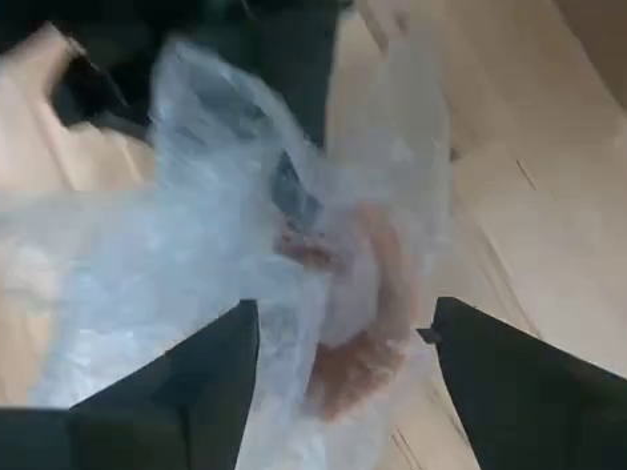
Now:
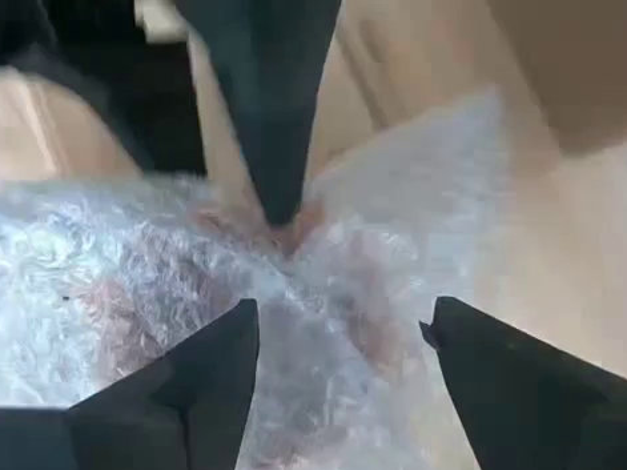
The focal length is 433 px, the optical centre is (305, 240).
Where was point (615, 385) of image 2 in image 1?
on the gripper
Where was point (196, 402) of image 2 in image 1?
on the gripper
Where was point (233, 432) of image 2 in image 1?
on the gripper
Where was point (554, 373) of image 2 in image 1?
on the gripper
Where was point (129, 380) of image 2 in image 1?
on the gripper
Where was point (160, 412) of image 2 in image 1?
on the gripper
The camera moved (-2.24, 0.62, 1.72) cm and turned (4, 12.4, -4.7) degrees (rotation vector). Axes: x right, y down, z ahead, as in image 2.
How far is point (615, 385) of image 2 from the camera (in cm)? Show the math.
Same point in image 1: it moves with the camera, so can't triangulate
Estimated depth ≈ 6.3 cm
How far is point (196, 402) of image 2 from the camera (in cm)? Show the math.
Same point in image 1: it moves with the camera, so can't triangulate
Estimated depth ≈ 6.0 cm
